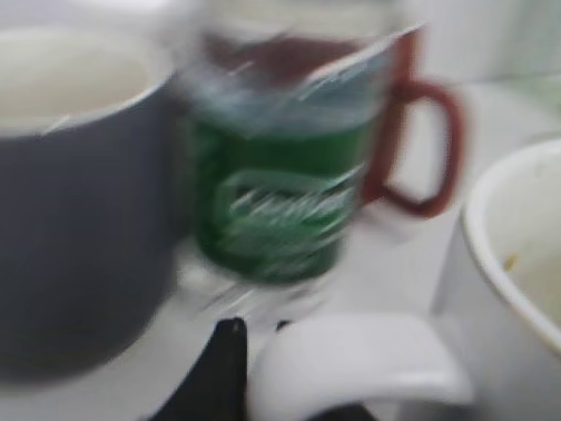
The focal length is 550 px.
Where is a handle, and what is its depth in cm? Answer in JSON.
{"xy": [411, 91], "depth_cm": 21.4}
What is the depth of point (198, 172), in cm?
15.4
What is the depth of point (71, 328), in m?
0.157
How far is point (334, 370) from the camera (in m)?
0.086
